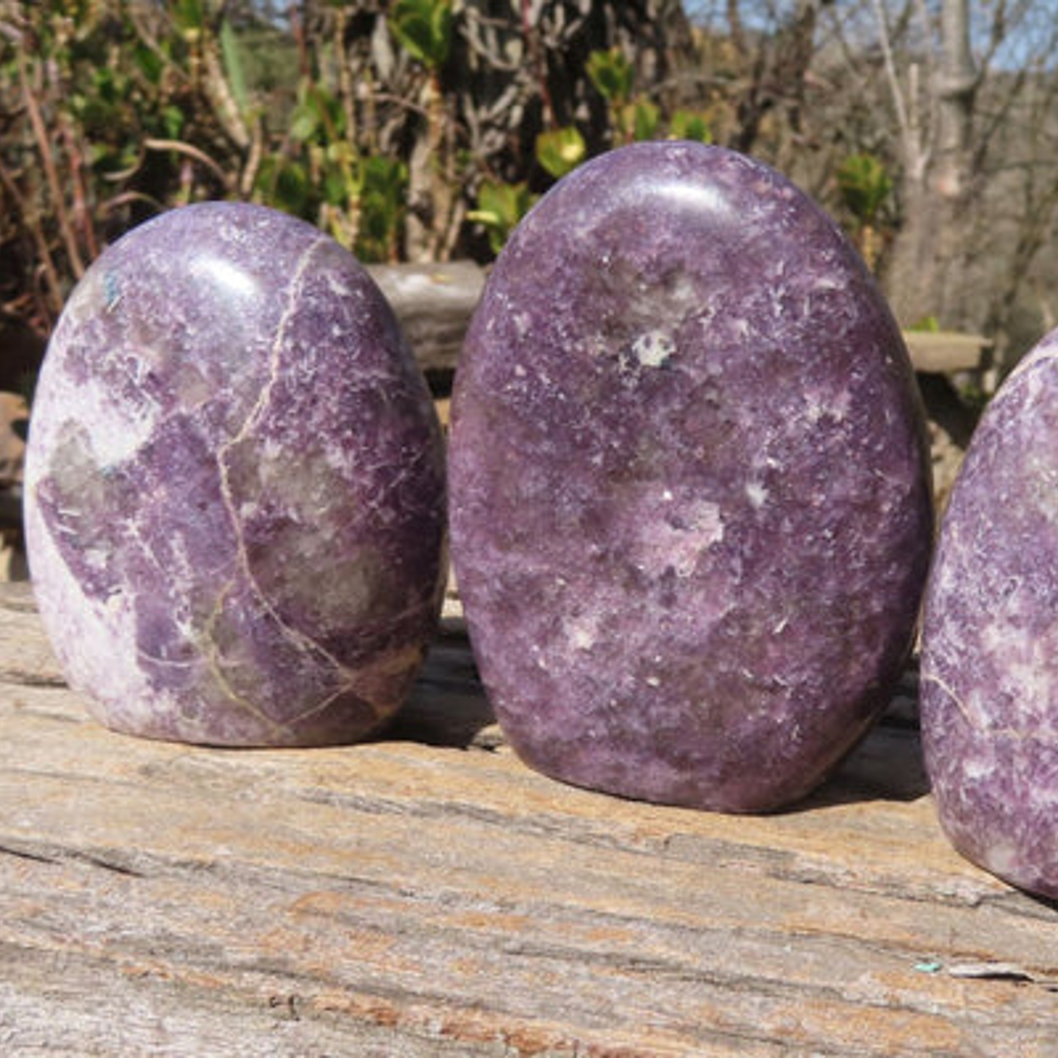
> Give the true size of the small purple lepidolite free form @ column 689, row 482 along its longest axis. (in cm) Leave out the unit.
12.8
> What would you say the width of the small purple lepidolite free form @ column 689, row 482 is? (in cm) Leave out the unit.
9.1
